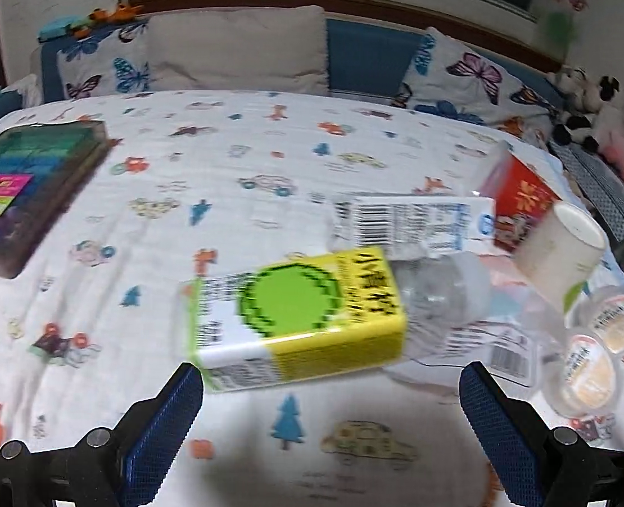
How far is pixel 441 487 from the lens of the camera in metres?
0.145

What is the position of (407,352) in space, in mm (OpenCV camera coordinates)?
(48, 50, 166)

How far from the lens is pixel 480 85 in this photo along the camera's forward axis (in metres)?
0.960

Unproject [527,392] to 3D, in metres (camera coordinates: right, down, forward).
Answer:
(0.110, 0.070, 0.142)

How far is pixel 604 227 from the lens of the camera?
799 millimetres

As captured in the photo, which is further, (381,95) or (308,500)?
(381,95)

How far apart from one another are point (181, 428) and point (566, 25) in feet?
6.635

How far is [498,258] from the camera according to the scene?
0.712 ft

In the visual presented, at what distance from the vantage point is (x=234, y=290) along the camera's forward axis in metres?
0.167

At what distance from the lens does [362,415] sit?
0.175 m

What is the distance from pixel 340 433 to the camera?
0.546 ft

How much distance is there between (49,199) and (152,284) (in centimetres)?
15.8

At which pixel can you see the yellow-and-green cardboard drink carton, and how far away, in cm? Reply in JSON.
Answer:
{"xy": [296, 320], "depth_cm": 15.1}

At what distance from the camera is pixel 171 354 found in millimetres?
189

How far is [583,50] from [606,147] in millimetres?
619

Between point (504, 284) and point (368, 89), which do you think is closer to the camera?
point (504, 284)

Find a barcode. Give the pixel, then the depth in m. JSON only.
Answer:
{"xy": [371, 223], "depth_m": 0.199}

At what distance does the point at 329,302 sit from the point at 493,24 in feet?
6.799
